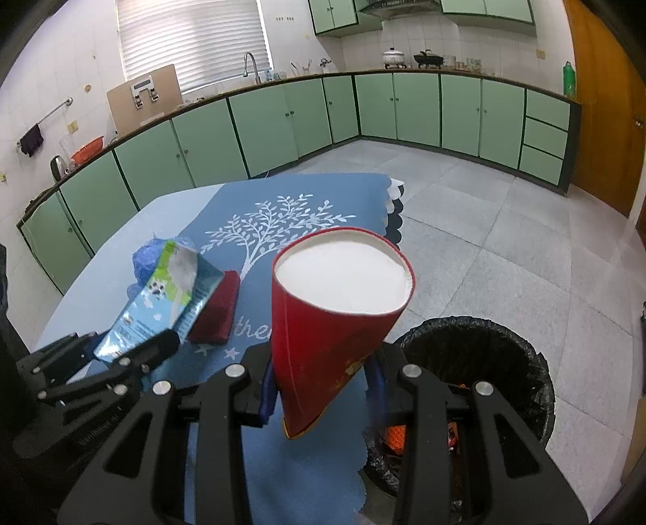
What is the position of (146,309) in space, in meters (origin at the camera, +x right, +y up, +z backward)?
(-0.133, -0.034, -0.147)

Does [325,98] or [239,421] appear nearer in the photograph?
[239,421]

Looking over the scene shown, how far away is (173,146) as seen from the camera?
125.4cm

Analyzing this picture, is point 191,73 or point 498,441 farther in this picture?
point 191,73

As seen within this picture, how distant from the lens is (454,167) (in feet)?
5.165

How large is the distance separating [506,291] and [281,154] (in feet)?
5.955

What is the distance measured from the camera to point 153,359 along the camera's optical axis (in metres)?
0.108

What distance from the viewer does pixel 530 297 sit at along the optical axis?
0.678 metres

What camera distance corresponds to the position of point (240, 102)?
4.627ft

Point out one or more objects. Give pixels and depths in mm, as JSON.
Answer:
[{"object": "squashed red paper cup", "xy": [326, 323], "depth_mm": 67}, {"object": "grey tiled floor", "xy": [484, 226], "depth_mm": 1021}, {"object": "black liner", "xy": [484, 364], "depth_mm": 379}, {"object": "dark red sponge-like block", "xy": [216, 311], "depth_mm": 204}]

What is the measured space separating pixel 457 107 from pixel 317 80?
1.198 meters

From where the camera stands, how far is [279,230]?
0.992ft

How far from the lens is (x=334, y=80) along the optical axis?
1.827m

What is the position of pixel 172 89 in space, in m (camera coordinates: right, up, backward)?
(-1.084, 1.248, -1.169)

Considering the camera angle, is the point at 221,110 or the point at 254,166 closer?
the point at 221,110

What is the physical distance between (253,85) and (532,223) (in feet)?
6.640

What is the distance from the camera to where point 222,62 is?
150.9 centimetres

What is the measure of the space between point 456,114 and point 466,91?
0.221 meters
